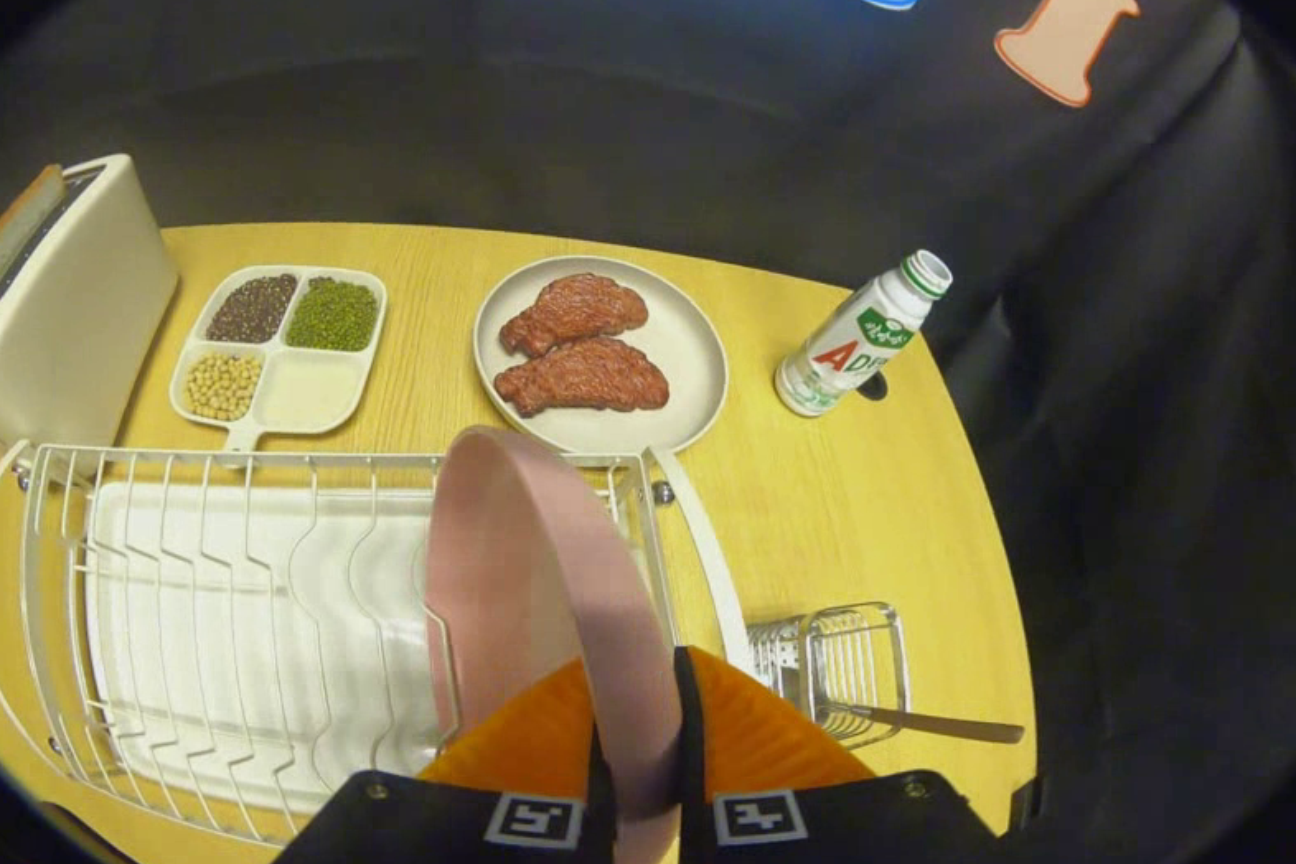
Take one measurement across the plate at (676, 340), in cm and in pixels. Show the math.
True span ~ 20.1 cm
Edges: (475, 354), (724, 354)
Apparent span = 724 - 475 = 249 px
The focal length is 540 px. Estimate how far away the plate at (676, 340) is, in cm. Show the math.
Distance from the camera = focal length * true span / apparent span = 540 * 20.1 / 249 = 43.6 cm
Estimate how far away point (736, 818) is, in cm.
6.2
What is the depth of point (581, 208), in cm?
47.9
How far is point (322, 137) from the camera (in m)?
0.333
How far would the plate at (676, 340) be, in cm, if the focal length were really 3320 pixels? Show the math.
Distance from the camera = focal length * true span / apparent span = 3320 * 20.1 / 249 = 268.0 cm
